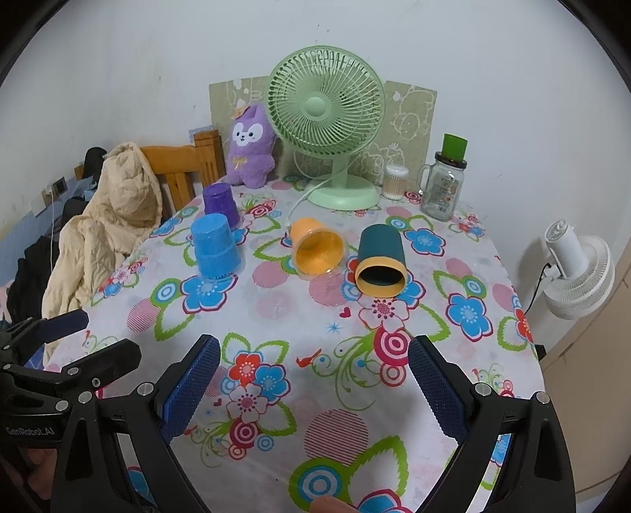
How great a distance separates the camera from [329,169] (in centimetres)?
61.2

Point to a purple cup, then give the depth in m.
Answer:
[220,204], 0.389 m

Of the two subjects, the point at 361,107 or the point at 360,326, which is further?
the point at 361,107

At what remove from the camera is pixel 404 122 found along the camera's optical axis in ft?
1.569

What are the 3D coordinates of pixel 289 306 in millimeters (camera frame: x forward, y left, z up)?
(301, 30, -45)

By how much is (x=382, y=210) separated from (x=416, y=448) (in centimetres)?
44.3

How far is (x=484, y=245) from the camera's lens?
0.417 metres

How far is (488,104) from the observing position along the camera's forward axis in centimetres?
37.1

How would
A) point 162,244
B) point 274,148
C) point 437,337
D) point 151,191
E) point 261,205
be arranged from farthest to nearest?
point 151,191 → point 274,148 → point 261,205 → point 162,244 → point 437,337

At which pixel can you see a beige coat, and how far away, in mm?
(113,225), 556 mm

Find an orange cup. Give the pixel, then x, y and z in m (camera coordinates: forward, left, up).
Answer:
(316, 249), at (0.373, -0.005, 0.031)

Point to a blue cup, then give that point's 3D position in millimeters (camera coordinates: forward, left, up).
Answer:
[216, 247], at (302, 128, 30)

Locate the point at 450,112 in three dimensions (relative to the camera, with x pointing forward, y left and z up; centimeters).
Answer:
(42.5, -33.3, 38.1)

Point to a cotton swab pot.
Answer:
[396,182]

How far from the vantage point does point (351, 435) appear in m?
0.185

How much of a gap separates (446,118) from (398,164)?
0.184m

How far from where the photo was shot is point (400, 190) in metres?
0.526

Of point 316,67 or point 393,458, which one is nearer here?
point 393,458

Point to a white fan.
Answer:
[576, 272]

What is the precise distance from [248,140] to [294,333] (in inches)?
18.55

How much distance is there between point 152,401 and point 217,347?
5.0 cm

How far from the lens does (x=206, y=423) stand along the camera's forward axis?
18.6 centimetres

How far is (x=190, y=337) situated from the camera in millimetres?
260
